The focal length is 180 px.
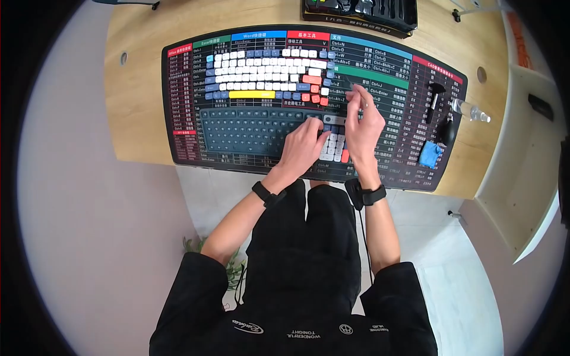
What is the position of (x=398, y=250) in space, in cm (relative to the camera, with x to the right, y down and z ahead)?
(22.2, 14.6, 33.0)

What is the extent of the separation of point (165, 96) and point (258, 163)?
14.51 inches

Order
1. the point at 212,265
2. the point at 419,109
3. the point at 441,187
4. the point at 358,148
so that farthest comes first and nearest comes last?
1. the point at 441,187
2. the point at 419,109
3. the point at 358,148
4. the point at 212,265

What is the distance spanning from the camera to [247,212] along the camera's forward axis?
0.362 m

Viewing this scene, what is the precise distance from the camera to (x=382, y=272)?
1.042ft

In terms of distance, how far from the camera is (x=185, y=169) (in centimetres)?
150.1

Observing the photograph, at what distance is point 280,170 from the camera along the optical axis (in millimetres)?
386

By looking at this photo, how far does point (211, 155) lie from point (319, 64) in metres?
0.384

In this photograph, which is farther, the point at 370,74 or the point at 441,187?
the point at 441,187

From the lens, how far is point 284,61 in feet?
1.108

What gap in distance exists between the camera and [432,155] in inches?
16.10

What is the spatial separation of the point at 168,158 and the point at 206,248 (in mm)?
381

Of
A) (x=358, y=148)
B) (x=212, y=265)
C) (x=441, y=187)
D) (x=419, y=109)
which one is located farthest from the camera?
(x=441, y=187)

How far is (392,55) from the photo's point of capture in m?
0.299

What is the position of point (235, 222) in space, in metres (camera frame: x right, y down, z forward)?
(-0.122, 0.079, 0.351)

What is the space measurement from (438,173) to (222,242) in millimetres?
627

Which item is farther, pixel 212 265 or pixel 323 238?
pixel 323 238

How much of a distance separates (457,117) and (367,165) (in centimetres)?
35.7

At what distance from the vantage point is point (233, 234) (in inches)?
13.52

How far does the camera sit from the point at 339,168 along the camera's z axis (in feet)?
1.577

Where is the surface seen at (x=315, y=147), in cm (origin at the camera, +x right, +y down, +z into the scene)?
(4.1, -7.6, 38.1)

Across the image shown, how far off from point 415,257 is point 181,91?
2.482 m
